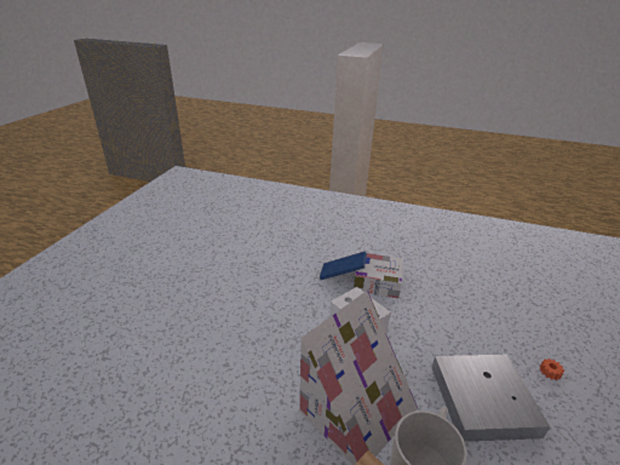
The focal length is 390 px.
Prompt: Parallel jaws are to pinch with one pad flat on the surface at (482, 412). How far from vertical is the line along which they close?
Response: 0 degrees

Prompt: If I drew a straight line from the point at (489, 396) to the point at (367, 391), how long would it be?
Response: 0.210 metres

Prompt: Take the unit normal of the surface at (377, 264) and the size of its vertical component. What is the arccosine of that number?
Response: 0 degrees

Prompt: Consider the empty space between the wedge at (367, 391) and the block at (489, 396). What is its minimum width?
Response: 0.048 metres

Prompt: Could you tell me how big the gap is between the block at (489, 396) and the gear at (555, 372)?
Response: 0.065 metres

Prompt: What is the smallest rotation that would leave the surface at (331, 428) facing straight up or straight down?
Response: 90 degrees

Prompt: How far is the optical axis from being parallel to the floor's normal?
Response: 58 degrees

